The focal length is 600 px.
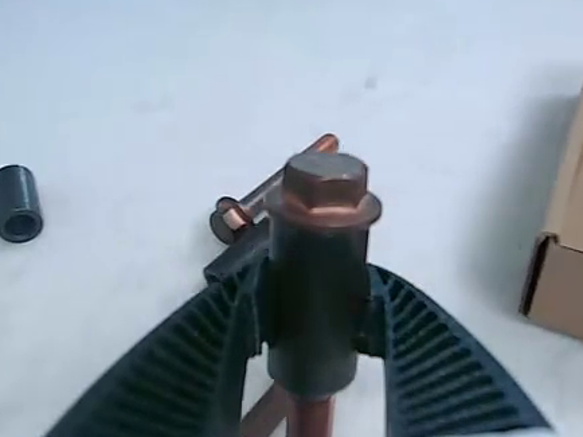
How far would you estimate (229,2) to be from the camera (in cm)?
44.9

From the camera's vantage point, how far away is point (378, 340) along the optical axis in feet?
0.400

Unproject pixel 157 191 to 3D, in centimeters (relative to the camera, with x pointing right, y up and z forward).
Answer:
(-6.4, 1.3, 29.6)

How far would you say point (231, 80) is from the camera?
0.366 meters

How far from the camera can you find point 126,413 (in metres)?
0.090

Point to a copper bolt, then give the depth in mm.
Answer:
(323, 199), 116 mm

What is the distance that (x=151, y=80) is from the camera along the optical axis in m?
0.376

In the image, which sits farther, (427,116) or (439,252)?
(427,116)

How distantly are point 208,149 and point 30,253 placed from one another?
0.312 feet

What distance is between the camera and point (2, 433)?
0.698 feet

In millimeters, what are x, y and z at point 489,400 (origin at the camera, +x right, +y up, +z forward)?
(30, -27, 90)

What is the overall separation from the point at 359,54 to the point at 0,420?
0.268 metres

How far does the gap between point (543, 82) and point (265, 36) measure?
0.596 feet

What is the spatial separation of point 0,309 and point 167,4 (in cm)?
28.6

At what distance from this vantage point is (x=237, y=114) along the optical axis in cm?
33.6

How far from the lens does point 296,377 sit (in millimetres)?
129

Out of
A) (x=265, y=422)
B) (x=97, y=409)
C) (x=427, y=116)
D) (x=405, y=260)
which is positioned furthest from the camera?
(x=427, y=116)

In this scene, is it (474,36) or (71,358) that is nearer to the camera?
(71,358)
